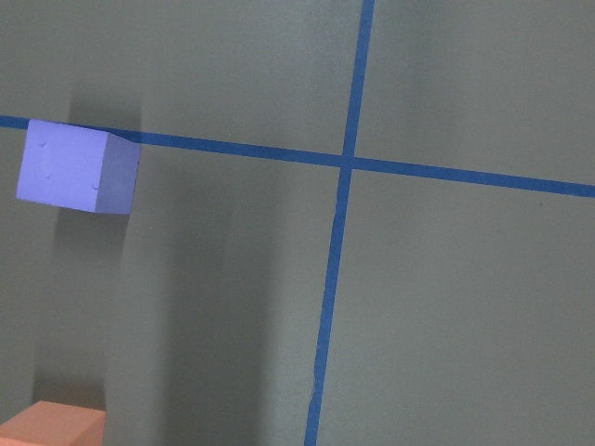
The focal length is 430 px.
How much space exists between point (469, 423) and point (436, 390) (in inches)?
1.54

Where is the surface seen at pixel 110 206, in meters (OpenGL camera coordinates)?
(-0.147, 0.011, -0.336)

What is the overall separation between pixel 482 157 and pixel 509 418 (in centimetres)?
22.2

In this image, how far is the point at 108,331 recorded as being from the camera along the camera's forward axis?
0.374 meters

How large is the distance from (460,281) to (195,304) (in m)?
0.227

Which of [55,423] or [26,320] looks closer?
[55,423]

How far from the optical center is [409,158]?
0.366 m

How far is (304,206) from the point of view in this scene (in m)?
0.369

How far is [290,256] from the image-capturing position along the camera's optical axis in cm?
36.9

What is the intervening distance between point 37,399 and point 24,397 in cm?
1.2

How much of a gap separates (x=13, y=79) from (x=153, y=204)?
6.67 inches

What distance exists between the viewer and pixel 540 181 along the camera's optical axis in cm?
36.1

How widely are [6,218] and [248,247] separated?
21.7 cm

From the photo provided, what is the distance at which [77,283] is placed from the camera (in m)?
0.375

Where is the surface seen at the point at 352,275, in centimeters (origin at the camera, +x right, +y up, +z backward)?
(4.7, -4.6, -36.7)

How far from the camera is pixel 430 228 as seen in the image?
0.365m

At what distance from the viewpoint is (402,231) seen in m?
0.366

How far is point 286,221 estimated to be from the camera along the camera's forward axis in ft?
1.211

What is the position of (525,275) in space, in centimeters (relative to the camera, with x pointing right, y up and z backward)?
(19.2, -4.6, -36.1)
